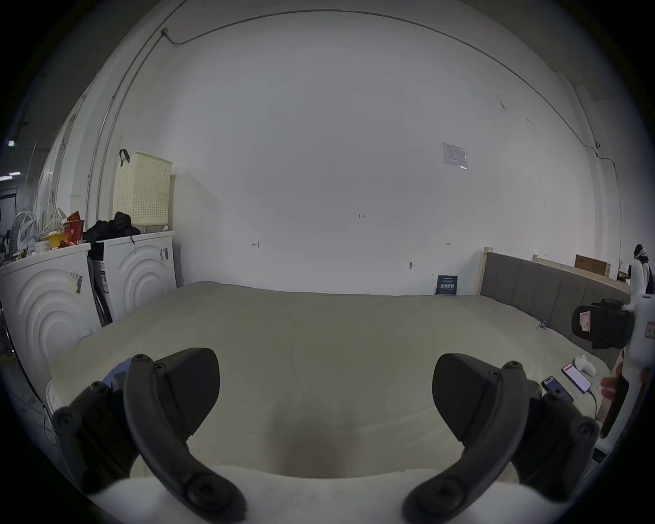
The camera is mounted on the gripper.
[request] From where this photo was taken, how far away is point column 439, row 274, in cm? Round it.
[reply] Somewhere near 117 cm.
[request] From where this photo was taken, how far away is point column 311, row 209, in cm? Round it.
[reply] Somewhere near 110 cm.
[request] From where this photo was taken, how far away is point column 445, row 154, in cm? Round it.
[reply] Somewhere near 103 cm.
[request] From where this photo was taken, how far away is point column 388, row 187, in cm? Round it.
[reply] Somewhere near 108 cm.
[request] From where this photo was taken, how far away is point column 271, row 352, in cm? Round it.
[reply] Somewhere near 53 cm.
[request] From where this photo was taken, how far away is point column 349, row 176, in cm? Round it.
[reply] Somewhere near 107 cm.
